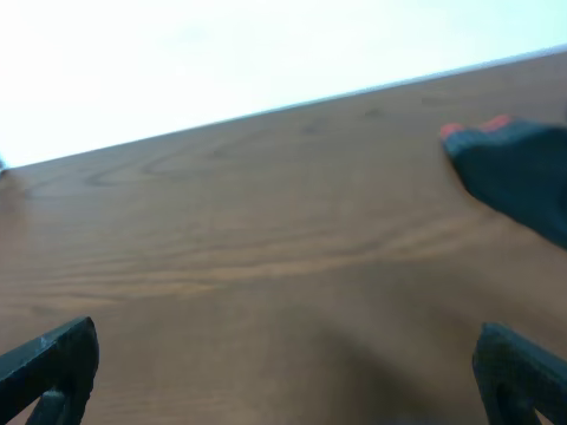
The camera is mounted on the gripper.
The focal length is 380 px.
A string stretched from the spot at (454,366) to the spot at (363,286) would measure 0.09 meters.
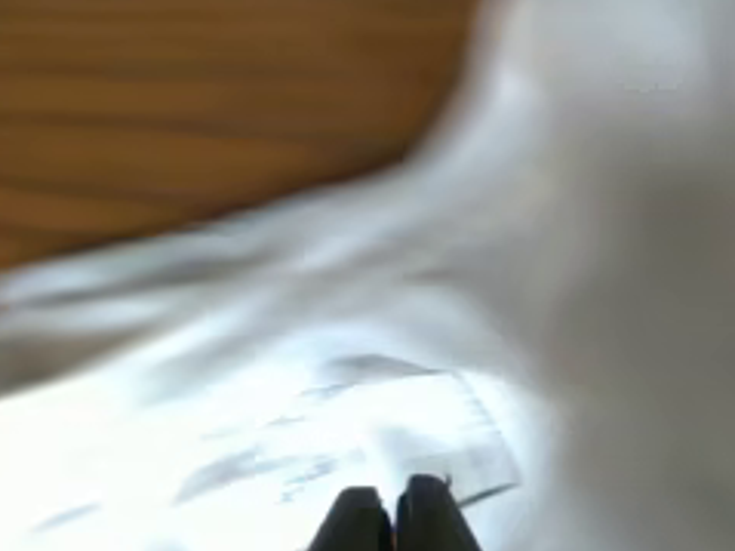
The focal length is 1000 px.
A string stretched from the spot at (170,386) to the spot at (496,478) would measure 0.07 meters.
